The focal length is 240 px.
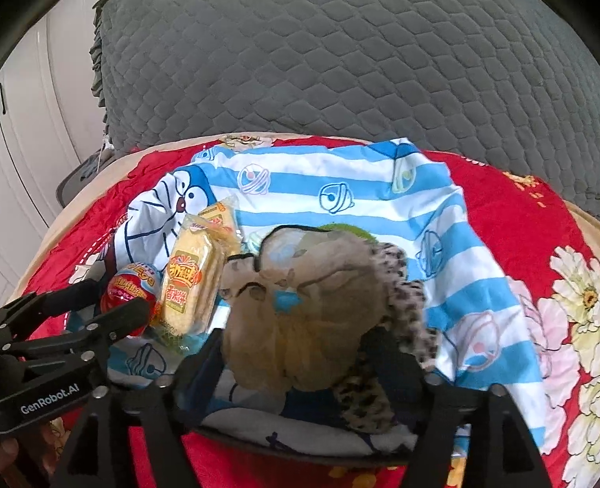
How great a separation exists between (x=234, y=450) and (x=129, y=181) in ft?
1.421

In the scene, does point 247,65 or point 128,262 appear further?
point 247,65

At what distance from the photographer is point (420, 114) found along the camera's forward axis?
14.18 inches

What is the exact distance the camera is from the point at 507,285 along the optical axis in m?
0.103

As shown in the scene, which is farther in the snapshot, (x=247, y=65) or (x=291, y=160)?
(x=247, y=65)

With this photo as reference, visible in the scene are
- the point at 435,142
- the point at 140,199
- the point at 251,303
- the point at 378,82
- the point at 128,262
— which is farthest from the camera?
the point at 435,142

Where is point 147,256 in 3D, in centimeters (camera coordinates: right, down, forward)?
(-15.0, 0.8, 20.3)

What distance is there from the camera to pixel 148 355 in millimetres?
143

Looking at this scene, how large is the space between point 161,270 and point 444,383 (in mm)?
236

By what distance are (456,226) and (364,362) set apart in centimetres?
11.3

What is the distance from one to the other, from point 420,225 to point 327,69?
1.137ft

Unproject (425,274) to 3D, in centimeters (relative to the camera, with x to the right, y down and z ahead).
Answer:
(9.9, 2.2, 17.1)

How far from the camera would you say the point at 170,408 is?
0.057 m

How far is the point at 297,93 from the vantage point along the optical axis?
0.394 m

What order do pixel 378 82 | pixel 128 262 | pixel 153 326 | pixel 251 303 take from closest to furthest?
1. pixel 251 303
2. pixel 153 326
3. pixel 128 262
4. pixel 378 82

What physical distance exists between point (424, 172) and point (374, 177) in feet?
0.175

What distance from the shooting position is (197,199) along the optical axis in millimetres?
247

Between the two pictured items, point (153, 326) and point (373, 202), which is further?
point (373, 202)

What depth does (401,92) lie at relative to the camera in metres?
0.347

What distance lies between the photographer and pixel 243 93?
0.411 metres

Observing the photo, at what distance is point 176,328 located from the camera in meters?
0.141

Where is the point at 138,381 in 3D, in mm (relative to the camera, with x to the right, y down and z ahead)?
(-106, 86, 112)

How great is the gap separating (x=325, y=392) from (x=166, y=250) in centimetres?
19.9
